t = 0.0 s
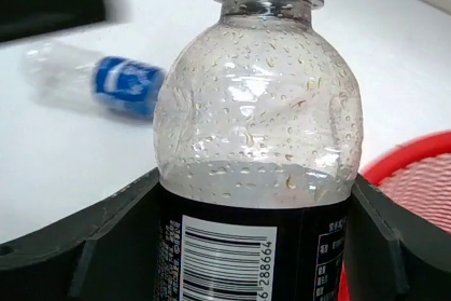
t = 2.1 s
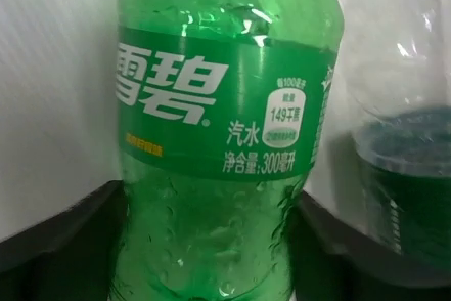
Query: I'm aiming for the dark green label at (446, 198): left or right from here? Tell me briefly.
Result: Right, judging by the image.
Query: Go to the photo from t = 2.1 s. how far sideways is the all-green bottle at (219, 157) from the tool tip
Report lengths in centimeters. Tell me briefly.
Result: My estimate is 0.6 cm right.
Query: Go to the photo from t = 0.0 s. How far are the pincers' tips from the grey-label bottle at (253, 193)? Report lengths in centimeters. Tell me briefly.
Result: Around 4.0 cm, I'd say.
